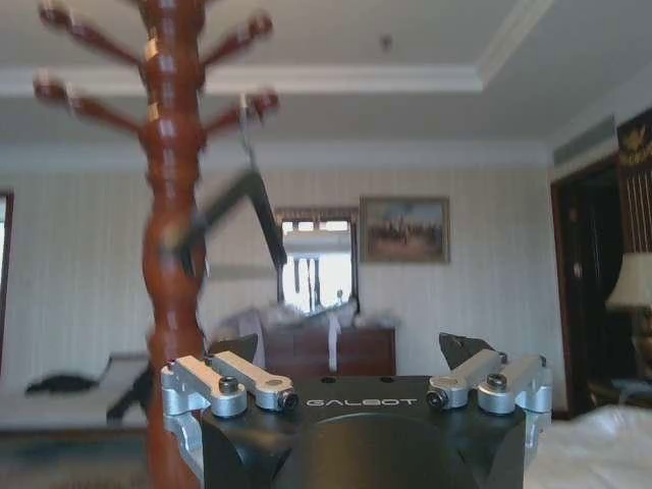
Who's farther from the camera here, the surface at (x=5, y=374) or the surface at (x=359, y=75)? -> the surface at (x=5, y=374)
Who's farther from the camera here, the surface at (x=431, y=56) or the surface at (x=607, y=273)? -> the surface at (x=607, y=273)
Who's farther from the camera here, the surface at (x=605, y=205) or the surface at (x=43, y=459)? -> the surface at (x=605, y=205)
So how far away from us is the surface at (x=393, y=305) in this picture? A rough figure will do. -> 3.6 m
dist the surface at (x=5, y=374) to the surface at (x=607, y=273)? A rough figure will do. -> 5.2 m
